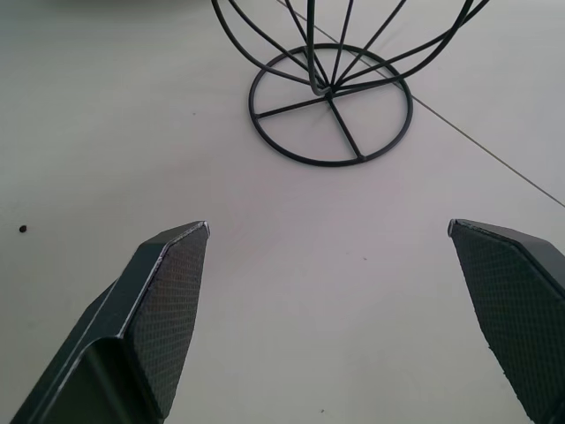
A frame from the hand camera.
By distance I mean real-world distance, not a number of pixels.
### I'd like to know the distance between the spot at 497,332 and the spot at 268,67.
23.3 cm

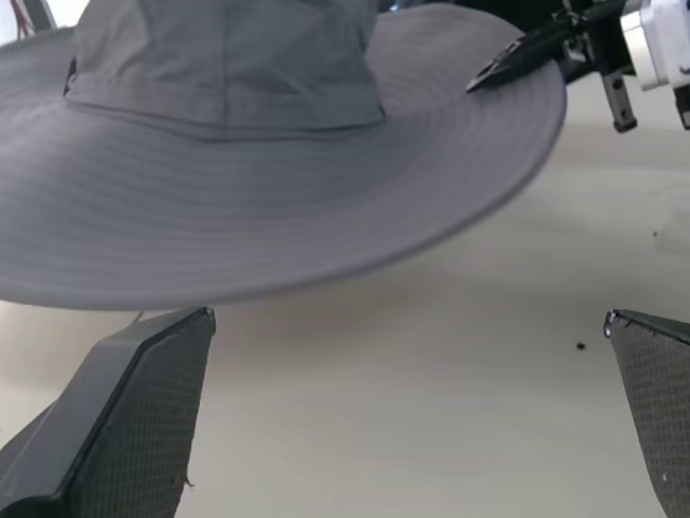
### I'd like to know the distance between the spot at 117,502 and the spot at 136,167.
21.8 cm

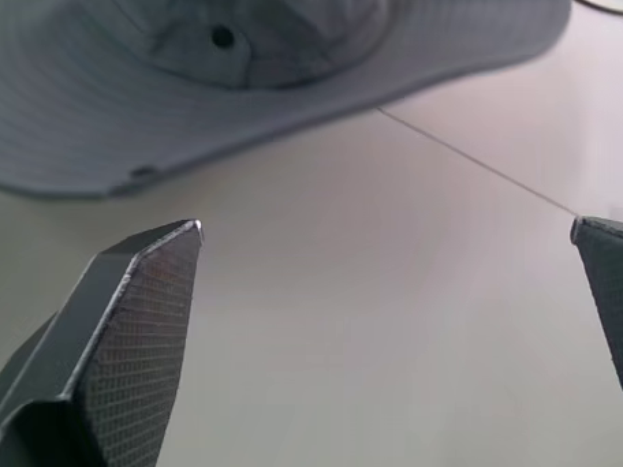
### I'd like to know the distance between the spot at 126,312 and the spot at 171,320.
1.6 cm

